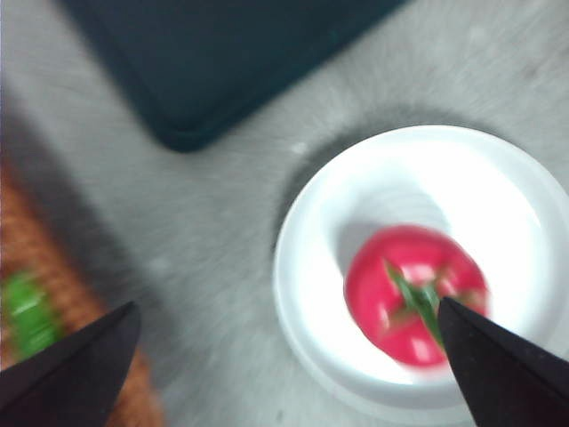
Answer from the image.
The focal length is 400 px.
Along the gripper's own axes, the green pepper at pixel (32, 322) is offset from the fingertips by 16 cm left, 8 cm down and 11 cm forward.
Depth-wise, along the approach, the tomato at pixel (410, 266) lies in front of the fingers by 8 cm.
Measured sideways from the fingers, the position of the tomato at pixel (410, 266) is 6 cm right.
